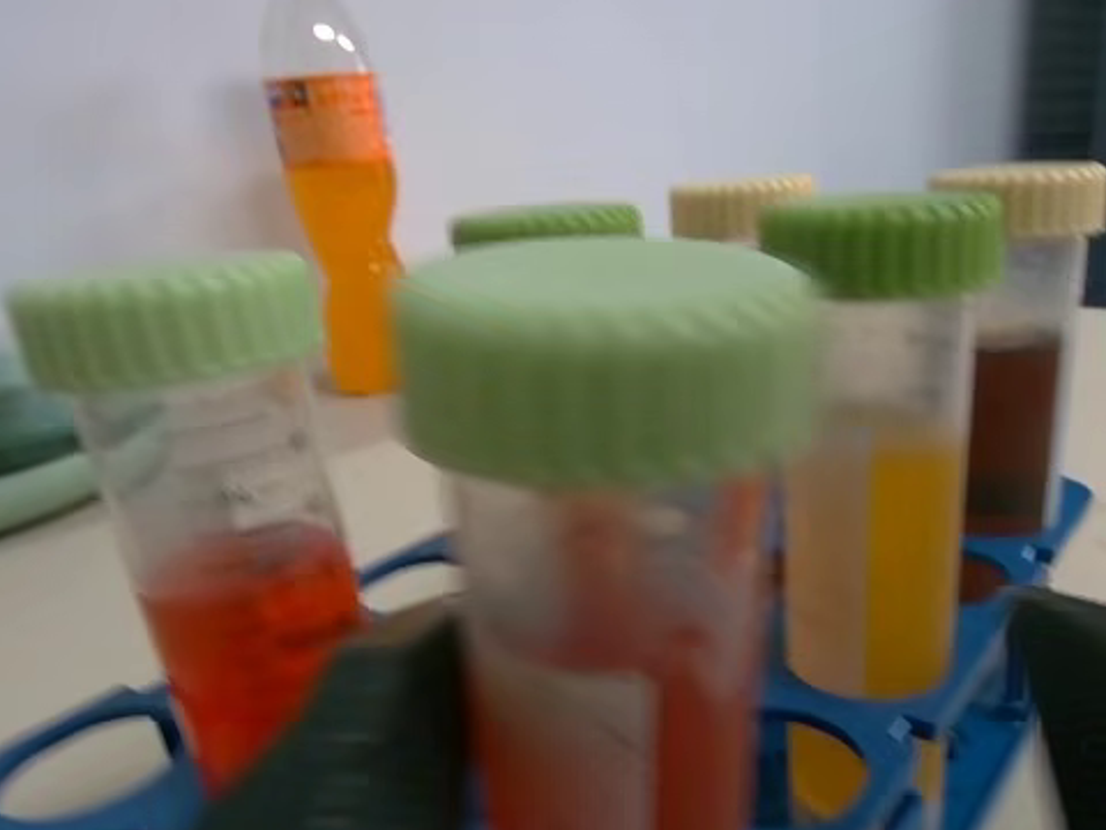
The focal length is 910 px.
Determine whether the ribbed matt green cap seen at (x=240, y=312) is narrower than 1 inch. Reply YES or NO.
YES
i need the depth for the ribbed matt green cap seen at (x=240, y=312)
Roughly is fine. Reply in plain English.
Estimated at 4 inches.
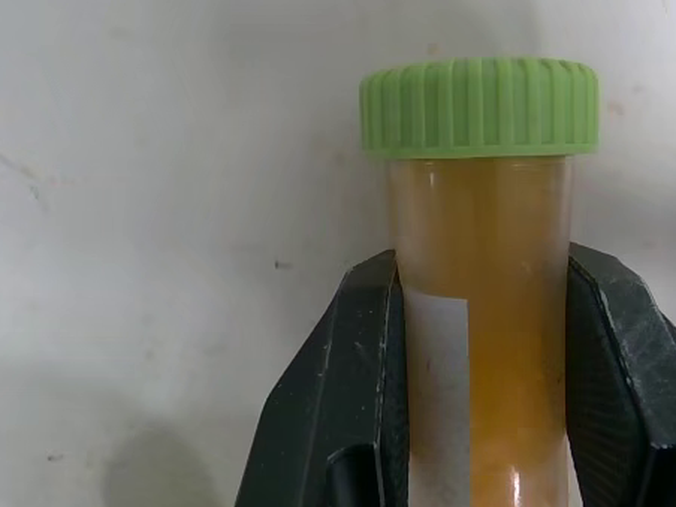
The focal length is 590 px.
i need the depth for the ribbed matt green cap
Roughly is fine. Reply in plain English.
Estimated at 3 inches.
